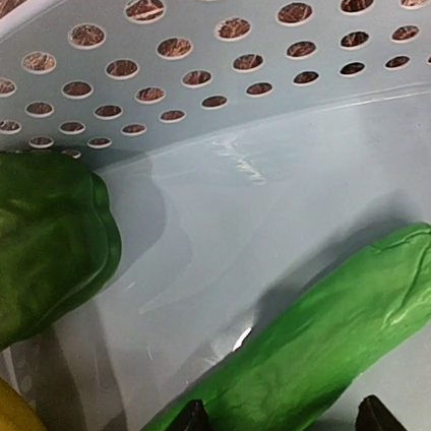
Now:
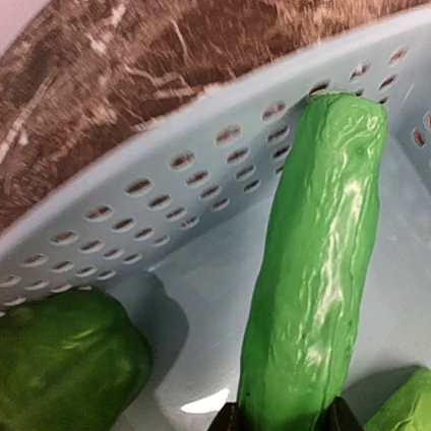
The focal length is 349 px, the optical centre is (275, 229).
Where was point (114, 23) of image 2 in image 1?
out of view
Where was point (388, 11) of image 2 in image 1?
out of view
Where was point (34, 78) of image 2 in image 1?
hidden
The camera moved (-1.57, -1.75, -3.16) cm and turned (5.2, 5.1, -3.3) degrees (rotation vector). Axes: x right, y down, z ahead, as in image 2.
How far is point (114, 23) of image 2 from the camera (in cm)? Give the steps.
In image 1: out of view, so can't triangulate
Estimated depth ≈ 18.3 cm
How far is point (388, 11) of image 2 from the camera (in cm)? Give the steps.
In image 1: out of view, so can't triangulate
Estimated depth ≈ 17.5 cm
